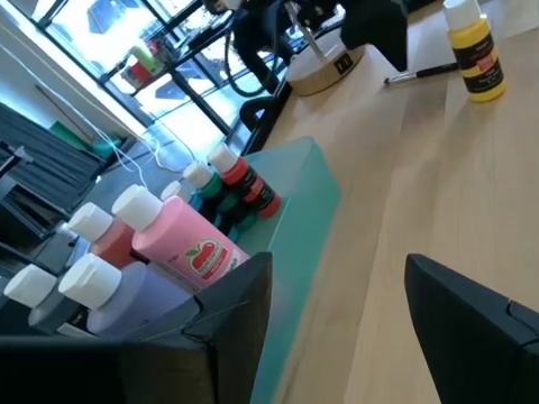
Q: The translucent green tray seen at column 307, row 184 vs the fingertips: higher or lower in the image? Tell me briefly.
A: The translucent green tray seen at column 307, row 184 is higher in the image.
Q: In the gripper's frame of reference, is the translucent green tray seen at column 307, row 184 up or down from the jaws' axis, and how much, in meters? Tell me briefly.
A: Shift 0.042 m down.
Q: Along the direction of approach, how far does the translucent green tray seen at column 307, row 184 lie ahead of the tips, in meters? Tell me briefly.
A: Around 0.230 m forward.
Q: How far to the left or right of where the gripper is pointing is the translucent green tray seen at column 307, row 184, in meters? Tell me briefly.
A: Just about 0.008 m left.
